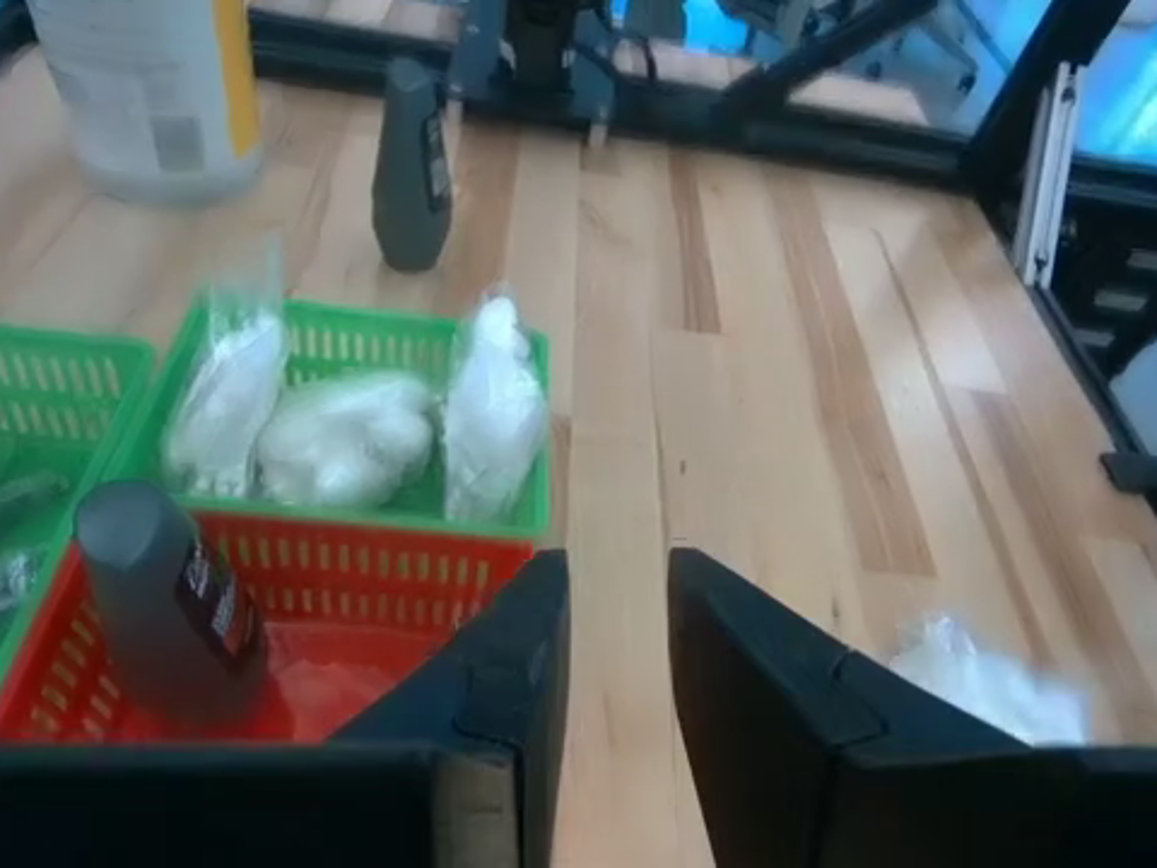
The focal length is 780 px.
Operator: Would the gripper, opening to 2 cm, be wide enough for the dark grey bottle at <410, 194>? Reply YES or NO.
Robot: NO
Operator: To be placed on the dark grey bottle, does the red tray at <367, 591> have to go down or up in the frame?
Robot: Up
